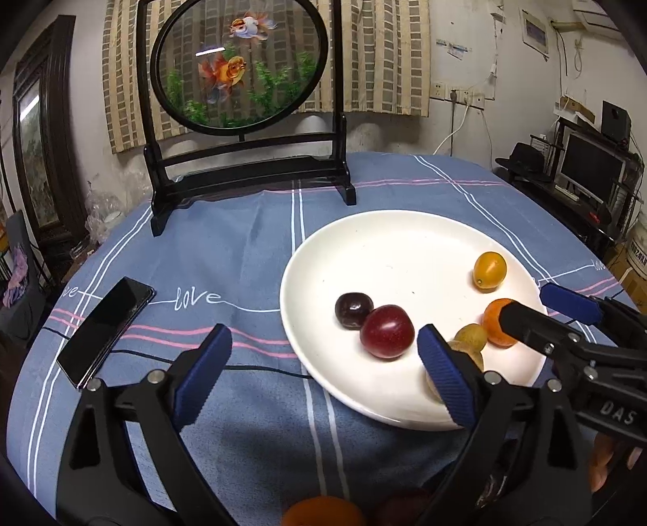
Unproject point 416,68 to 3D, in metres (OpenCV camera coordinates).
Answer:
(0.368, -0.742, 0.726)

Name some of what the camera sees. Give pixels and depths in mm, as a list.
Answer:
- blue striped tablecloth (227, 251): 293 mm

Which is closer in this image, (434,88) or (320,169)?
(320,169)

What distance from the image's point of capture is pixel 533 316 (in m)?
0.087

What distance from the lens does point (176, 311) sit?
8.58 inches

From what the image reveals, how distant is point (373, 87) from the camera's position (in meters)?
0.766

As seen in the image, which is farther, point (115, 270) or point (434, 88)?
point (434, 88)

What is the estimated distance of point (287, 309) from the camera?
0.607 ft

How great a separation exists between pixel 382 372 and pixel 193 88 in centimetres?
46.5

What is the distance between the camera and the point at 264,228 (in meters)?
0.338

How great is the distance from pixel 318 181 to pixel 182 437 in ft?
1.545

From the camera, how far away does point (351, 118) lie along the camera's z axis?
3.109ft

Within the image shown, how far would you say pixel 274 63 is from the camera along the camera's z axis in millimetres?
307

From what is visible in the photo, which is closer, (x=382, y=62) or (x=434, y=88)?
(x=382, y=62)

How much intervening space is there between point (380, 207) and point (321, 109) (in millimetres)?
695

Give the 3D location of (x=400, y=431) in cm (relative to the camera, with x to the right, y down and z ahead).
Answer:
(5.1, 11.6, 12.9)

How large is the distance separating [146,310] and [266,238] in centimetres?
17.6

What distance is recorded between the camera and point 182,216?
1.261 ft
